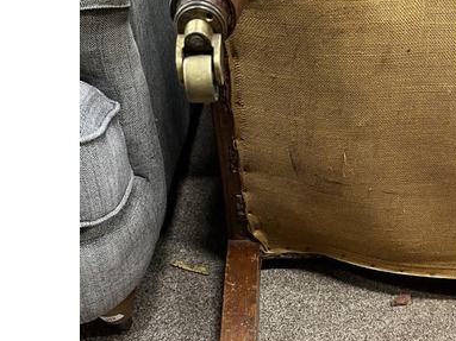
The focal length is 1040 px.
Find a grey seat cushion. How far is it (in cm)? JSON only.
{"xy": [101, 158], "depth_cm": 136.2}
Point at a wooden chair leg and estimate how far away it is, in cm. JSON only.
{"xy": [242, 333], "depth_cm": 148.0}
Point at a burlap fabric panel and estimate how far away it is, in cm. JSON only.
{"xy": [355, 93], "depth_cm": 140.2}
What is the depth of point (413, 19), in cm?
133.9
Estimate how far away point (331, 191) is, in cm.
150.6
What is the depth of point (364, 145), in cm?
145.1
